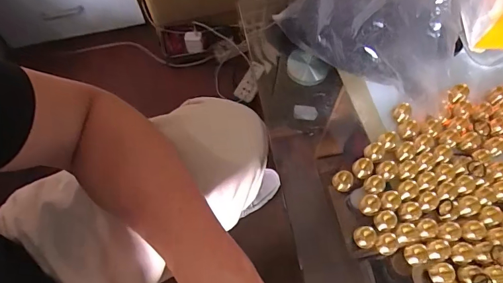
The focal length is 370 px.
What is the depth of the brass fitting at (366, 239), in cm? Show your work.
Edge pixels: (352, 237), (377, 237)
Real size ≈ 2.5 cm
Size in pixels = 377 - 352 = 25 px
Depth = focal length · real size / size in pixels = 370 · 2.5 / 25 = 37.0 cm
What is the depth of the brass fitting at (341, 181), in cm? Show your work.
Edge pixels: (331, 181), (354, 181)
Real size ≈ 2.5 cm
Size in pixels = 354 - 331 = 23 px
Depth = focal length · real size / size in pixels = 370 · 2.5 / 23 = 40.2 cm
